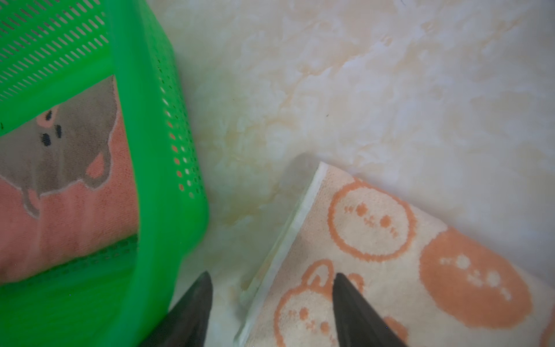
which one closer to gripper, the green basket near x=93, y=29 or the cloth near x=70, y=210?

the cloth

